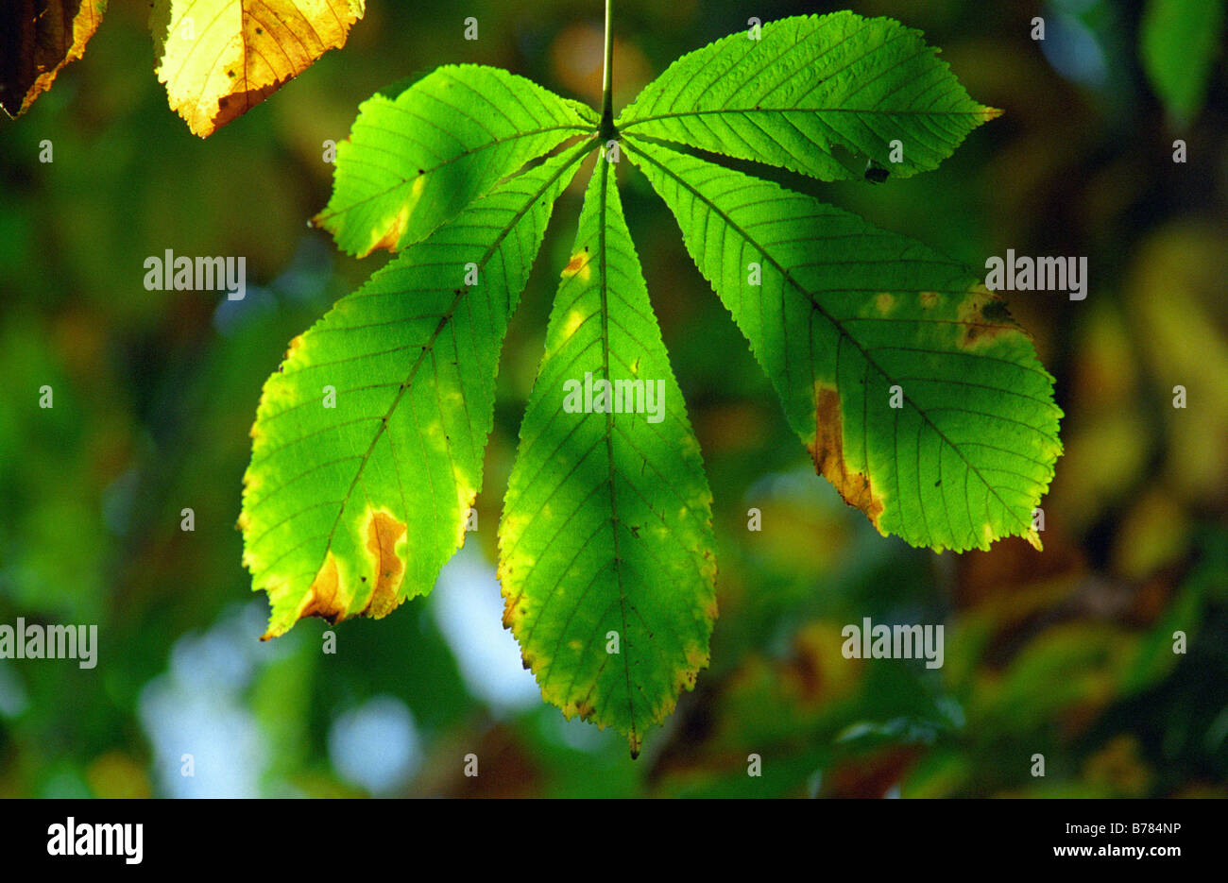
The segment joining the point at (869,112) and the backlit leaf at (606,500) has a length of 132 mm.
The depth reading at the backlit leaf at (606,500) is 387 mm.
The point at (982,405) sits 370 mm from the camera.
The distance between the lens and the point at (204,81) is 356 mm.
